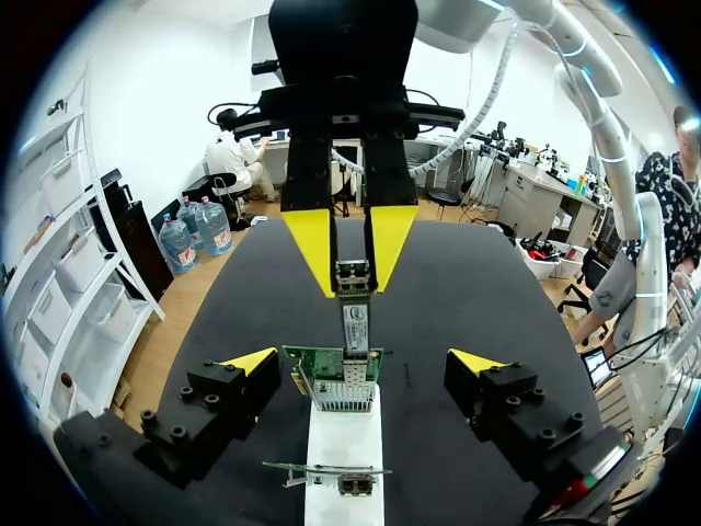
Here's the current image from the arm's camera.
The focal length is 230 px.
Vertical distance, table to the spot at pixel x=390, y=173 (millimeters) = 248
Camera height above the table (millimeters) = 278
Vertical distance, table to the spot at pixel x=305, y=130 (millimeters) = 266
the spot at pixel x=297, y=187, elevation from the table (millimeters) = 244
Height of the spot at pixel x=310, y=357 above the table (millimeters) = 138
